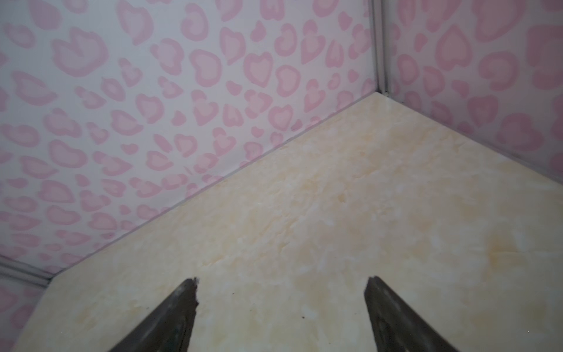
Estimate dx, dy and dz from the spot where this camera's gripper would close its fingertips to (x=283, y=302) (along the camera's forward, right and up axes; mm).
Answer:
(207, 7, -129)

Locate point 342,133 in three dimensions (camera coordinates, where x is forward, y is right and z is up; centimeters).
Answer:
(48.8, 15.6, 10.0)

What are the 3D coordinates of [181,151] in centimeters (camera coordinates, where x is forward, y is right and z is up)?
(53.8, -27.0, 6.4)

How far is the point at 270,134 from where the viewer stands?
577 millimetres

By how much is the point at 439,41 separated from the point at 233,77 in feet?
1.417

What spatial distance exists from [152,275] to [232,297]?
0.782 feet

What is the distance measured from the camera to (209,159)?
1.877 feet

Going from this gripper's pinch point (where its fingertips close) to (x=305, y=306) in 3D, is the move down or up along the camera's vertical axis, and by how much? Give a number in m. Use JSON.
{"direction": "down", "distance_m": 0.125}

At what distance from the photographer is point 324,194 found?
0.397 m

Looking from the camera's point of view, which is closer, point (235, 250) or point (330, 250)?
point (330, 250)

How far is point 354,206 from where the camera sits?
35.3 centimetres

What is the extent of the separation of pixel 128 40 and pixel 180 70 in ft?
0.319

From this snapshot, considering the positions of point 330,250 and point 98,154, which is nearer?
point 330,250

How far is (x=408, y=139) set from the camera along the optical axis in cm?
39.8

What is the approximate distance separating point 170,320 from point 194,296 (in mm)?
22

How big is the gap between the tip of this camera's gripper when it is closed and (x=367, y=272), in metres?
0.238

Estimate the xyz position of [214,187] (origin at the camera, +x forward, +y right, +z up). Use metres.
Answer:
(0.564, -0.187, -0.029)

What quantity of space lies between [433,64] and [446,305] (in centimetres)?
42.8

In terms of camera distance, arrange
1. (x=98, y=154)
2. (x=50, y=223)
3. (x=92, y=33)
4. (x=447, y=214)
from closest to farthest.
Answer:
(x=447, y=214), (x=92, y=33), (x=98, y=154), (x=50, y=223)

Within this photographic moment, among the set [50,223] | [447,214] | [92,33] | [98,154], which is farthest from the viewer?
[50,223]

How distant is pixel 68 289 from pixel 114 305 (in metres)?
0.243

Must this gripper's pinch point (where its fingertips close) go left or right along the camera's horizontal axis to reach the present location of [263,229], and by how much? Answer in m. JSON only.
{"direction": "left", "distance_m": 0.033}

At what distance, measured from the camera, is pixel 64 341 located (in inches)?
16.95

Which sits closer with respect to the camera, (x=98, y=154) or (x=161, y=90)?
(x=161, y=90)

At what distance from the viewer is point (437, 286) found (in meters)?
0.242

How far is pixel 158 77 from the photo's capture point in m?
0.435

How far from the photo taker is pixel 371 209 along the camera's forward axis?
1.109 feet
